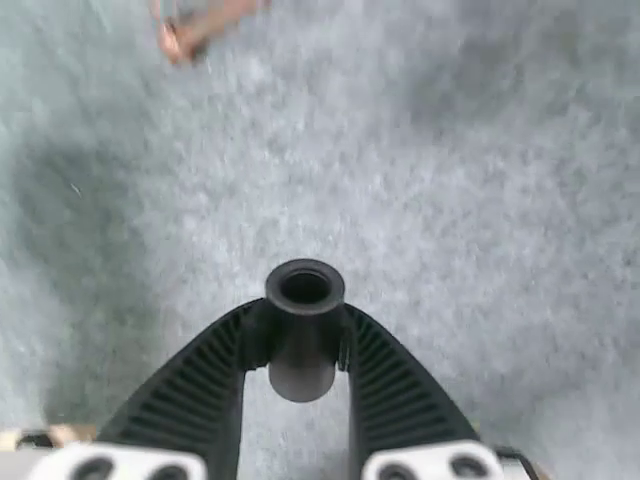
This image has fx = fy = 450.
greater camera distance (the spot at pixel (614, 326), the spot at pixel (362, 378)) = The spot at pixel (614, 326)
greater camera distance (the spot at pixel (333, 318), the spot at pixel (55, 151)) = The spot at pixel (55, 151)
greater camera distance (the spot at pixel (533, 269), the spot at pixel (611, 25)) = The spot at pixel (533, 269)
